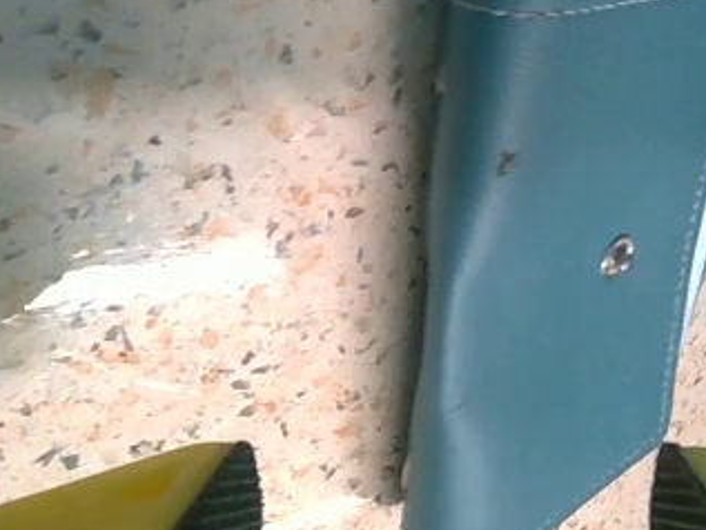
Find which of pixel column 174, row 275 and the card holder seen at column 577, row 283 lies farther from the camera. the card holder seen at column 577, row 283
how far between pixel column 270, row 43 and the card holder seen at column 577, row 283 2.7in
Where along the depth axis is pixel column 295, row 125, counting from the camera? 4.7in
